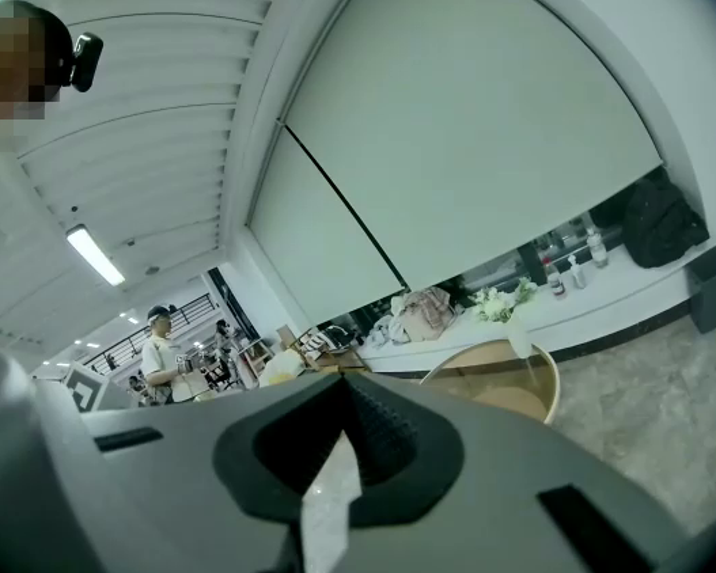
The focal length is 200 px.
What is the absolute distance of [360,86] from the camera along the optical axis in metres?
0.99

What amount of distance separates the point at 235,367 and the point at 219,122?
4.16 meters

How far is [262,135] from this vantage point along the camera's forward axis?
1.57 m

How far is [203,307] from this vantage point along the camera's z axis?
16.987ft

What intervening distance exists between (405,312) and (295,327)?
1.97m

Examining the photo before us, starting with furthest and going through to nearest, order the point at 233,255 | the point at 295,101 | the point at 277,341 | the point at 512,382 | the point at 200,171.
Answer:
the point at 277,341 → the point at 233,255 → the point at 200,171 → the point at 295,101 → the point at 512,382

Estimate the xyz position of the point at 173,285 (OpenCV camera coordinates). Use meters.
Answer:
(-3.277, 0.040, 2.858)

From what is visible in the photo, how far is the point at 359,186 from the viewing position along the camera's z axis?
141.5 cm

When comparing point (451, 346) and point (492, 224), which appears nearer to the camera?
point (492, 224)

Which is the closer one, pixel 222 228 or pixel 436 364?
pixel 436 364

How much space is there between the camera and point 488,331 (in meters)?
1.12

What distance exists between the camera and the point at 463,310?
1.42m

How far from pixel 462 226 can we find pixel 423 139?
55.9 centimetres

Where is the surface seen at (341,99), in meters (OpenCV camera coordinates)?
(-0.096, -1.313, 1.115)

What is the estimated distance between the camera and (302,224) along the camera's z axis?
2031 mm

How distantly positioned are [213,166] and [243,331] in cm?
445.3

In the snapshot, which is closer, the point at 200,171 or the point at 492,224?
the point at 492,224

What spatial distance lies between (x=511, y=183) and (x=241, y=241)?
3265 millimetres

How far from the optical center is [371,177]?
4.322 feet

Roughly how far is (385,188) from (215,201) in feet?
8.08

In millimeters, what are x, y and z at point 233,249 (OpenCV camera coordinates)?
(-2207, -643, 3209)

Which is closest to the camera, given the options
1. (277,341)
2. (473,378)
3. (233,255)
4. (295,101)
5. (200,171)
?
(473,378)

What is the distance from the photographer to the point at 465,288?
157.5 centimetres
